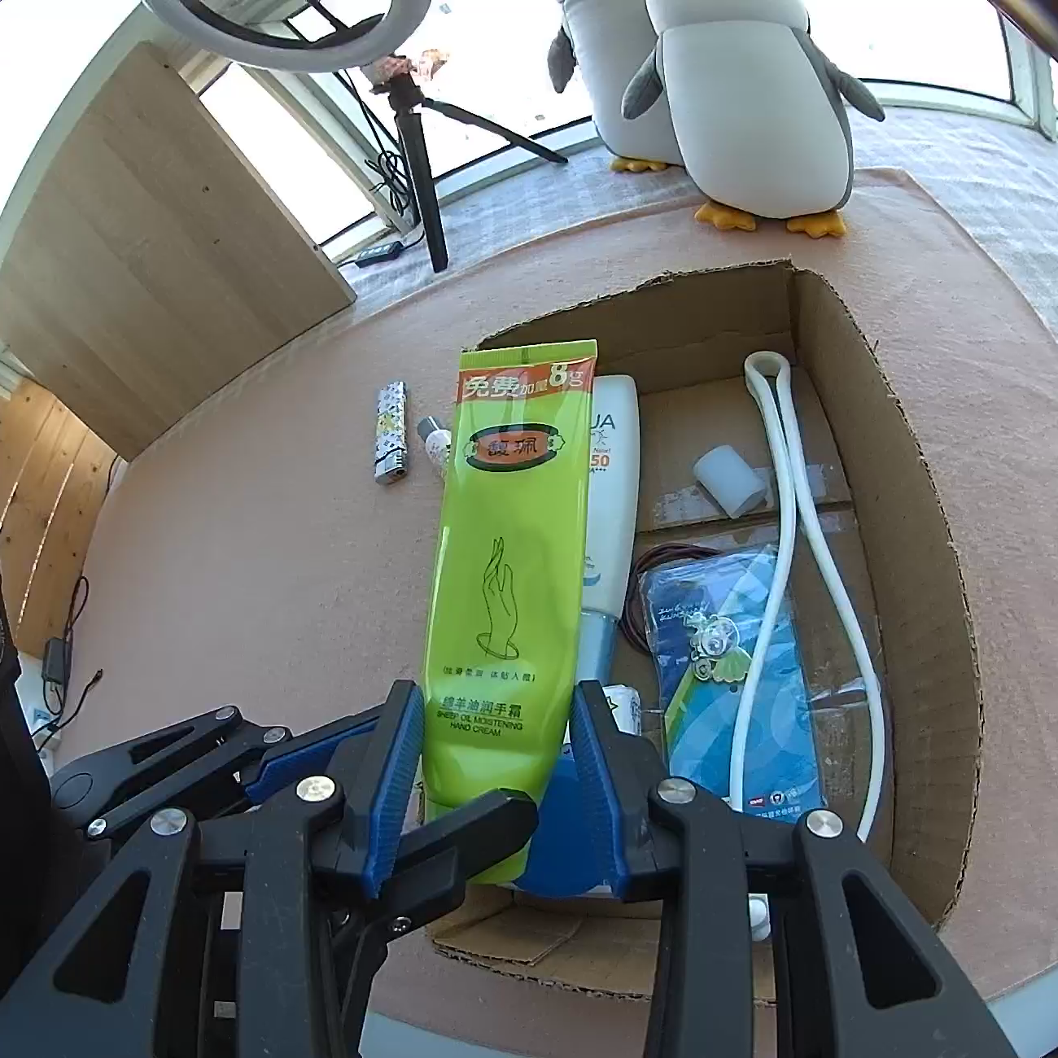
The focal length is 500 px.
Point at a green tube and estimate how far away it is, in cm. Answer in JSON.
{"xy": [512, 541], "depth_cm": 12.9}
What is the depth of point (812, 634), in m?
0.166
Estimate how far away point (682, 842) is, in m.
0.066
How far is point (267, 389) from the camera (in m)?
0.478
